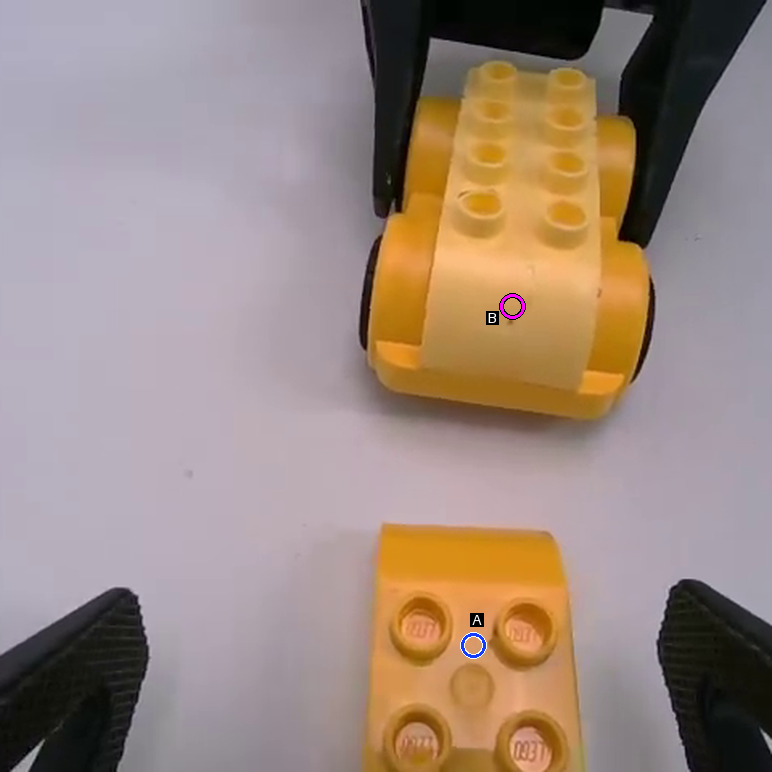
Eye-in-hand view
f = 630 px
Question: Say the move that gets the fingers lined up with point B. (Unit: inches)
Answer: 0.8 inches to the right; 1.3 inches up.

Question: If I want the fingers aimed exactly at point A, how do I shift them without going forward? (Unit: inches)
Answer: 0.4 inches to the right; 0.2 inches down.

